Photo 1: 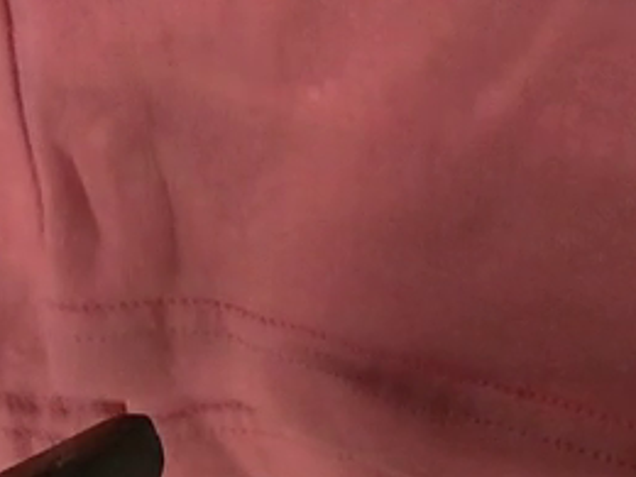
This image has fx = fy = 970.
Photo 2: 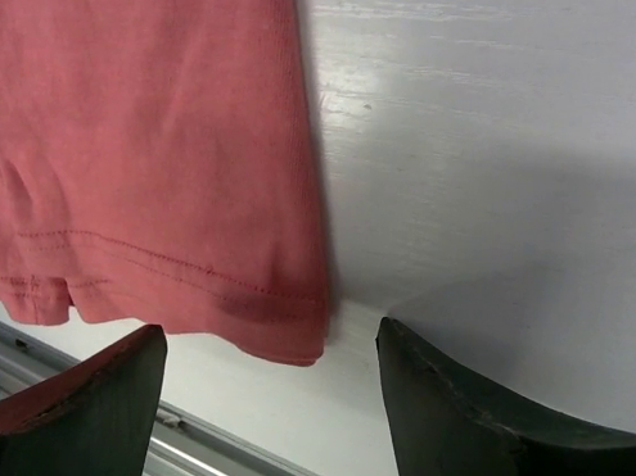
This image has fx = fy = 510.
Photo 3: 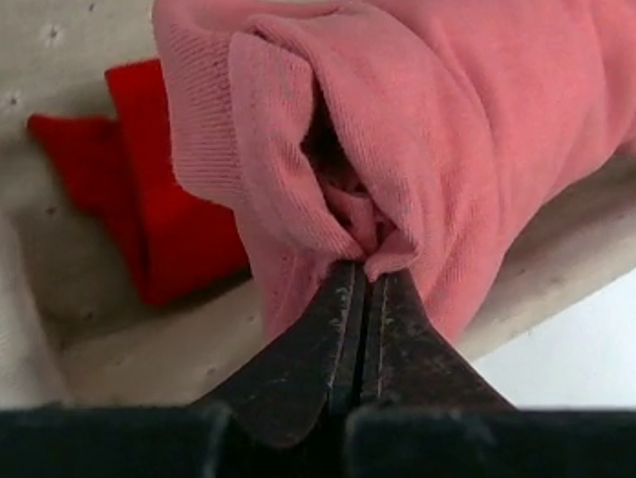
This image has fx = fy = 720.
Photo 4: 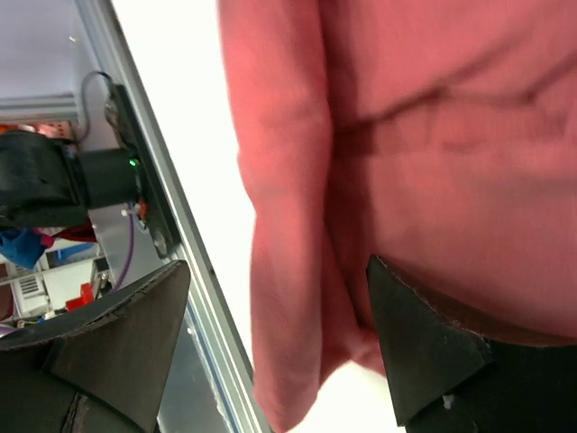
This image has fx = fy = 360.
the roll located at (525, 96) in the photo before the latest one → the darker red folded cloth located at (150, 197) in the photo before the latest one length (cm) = 17
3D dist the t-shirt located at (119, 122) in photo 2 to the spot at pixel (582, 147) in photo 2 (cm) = 12
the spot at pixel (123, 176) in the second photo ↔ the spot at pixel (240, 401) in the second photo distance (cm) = 10
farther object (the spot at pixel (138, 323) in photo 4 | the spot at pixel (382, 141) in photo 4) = spot at pixel (382, 141) in photo 4
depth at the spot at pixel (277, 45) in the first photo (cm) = 15
